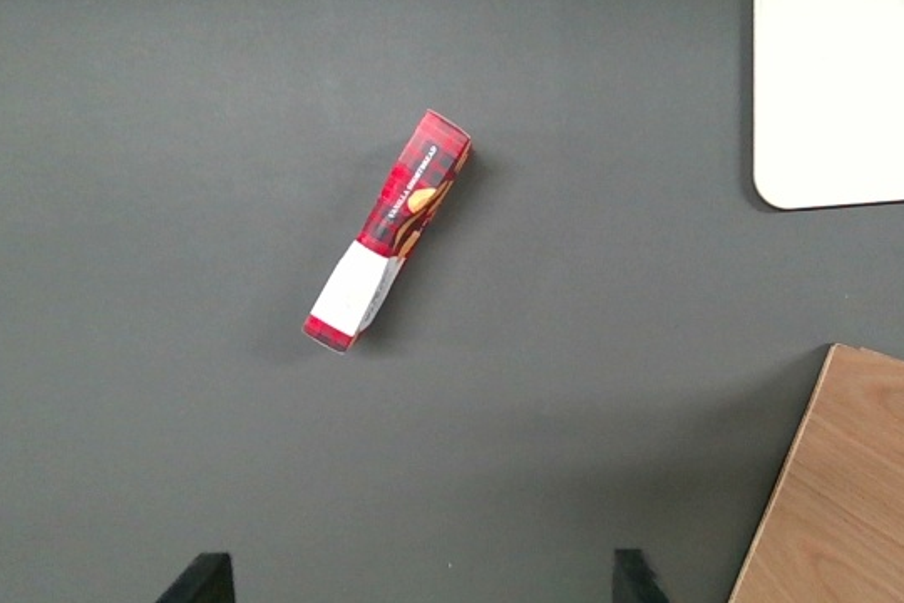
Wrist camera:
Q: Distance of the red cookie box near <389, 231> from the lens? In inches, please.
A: That's 20.7 inches.
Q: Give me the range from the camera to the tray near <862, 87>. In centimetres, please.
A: The tray near <862, 87> sits about 60.3 centimetres away.
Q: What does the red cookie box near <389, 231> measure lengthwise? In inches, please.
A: 8.3 inches, roughly.
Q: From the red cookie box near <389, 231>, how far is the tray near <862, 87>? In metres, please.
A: Just about 0.465 metres.
